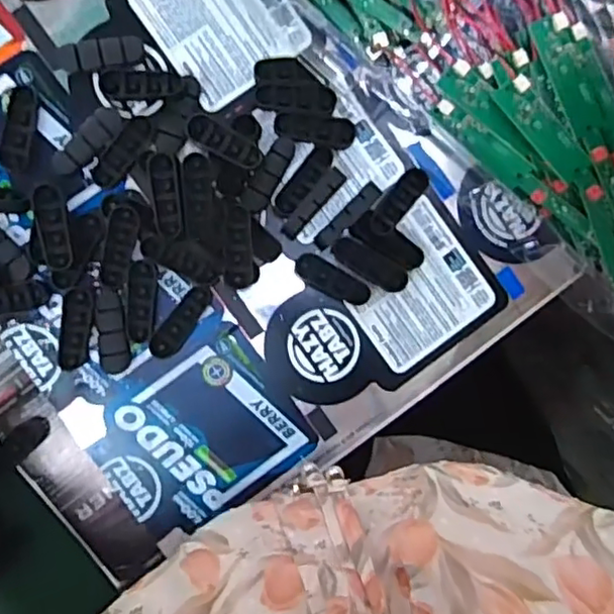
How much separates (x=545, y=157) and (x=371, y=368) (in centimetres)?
16.0

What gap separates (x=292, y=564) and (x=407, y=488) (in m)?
0.065

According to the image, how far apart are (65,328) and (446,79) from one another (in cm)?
26.2

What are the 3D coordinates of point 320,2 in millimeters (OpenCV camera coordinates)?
(8, -178, 372)

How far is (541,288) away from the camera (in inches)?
15.84

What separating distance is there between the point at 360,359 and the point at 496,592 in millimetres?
165

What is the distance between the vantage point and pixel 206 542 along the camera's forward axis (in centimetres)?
31.0

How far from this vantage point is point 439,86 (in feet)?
1.198

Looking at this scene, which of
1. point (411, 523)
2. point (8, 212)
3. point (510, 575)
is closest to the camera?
point (510, 575)

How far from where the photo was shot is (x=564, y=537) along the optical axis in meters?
0.268

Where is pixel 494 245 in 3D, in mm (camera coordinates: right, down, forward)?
(117, -38, 395)

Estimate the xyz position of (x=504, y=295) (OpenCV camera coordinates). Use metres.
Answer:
(0.122, -0.007, 0.393)

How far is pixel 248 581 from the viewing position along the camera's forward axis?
0.282m

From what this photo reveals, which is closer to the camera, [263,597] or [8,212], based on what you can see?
[263,597]

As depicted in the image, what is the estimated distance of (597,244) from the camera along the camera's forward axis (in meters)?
0.382

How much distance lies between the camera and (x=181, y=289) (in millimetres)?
380

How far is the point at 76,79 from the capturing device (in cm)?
37.1

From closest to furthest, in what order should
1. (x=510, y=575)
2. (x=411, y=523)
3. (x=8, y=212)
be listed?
(x=510, y=575) → (x=411, y=523) → (x=8, y=212)

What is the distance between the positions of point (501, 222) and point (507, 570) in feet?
0.702

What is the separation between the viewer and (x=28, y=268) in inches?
14.40

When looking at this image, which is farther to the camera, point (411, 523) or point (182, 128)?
point (182, 128)

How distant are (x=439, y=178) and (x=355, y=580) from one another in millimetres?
237

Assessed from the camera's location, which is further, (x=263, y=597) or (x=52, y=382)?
(x=52, y=382)
